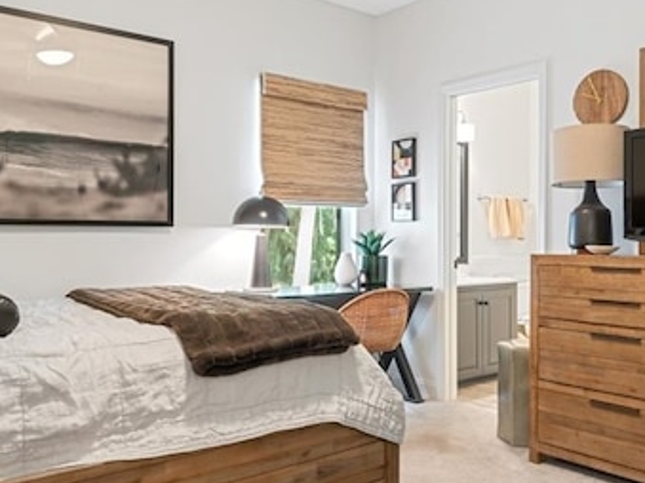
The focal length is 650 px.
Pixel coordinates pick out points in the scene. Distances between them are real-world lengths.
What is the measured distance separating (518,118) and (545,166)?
244cm

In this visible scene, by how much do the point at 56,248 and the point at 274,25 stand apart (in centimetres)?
192

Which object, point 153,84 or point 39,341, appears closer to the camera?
point 39,341

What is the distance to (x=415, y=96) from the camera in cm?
438

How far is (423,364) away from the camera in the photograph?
14.3ft

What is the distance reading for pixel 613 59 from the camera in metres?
3.22

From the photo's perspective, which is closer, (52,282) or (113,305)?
(113,305)

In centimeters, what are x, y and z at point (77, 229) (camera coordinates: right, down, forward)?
(-127, -6, 352)

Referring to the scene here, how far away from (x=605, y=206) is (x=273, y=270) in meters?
2.15

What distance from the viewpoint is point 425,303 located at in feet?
14.2

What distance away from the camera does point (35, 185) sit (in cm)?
337

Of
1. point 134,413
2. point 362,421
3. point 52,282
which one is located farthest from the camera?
point 52,282

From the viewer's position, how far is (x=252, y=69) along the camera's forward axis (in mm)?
4121

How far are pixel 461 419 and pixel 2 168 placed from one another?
2.79 metres

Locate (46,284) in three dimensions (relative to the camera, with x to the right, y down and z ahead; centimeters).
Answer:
(-138, 22, 343)

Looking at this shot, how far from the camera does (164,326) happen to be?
221 cm

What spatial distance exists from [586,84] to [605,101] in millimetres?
149

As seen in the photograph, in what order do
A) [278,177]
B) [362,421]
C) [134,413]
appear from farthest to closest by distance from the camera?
1. [278,177]
2. [362,421]
3. [134,413]

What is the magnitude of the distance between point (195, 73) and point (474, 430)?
8.57 ft

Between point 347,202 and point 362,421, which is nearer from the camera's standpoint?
point 362,421

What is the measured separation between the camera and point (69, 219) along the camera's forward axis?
347cm

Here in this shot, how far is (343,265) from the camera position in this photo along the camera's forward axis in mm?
4298

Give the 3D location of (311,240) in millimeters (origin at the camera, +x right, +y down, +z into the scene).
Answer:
(-68, -7, 4545)
